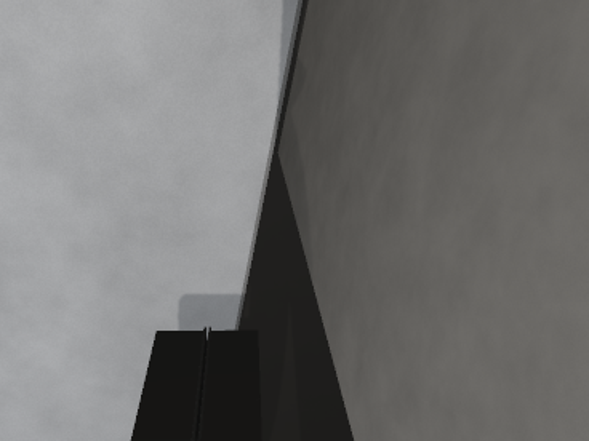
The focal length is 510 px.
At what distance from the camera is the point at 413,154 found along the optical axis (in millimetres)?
449

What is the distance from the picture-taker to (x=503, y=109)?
327 millimetres

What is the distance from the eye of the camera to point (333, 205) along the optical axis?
67.2cm

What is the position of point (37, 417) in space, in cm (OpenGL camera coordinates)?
(-13.7, -10.5, -26.7)

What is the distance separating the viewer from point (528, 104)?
0.303 m

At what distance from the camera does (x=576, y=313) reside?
0.253 metres

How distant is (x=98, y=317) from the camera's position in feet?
0.788

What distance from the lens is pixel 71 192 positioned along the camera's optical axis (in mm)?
208

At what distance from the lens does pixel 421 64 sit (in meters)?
0.453

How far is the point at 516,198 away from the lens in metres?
0.306
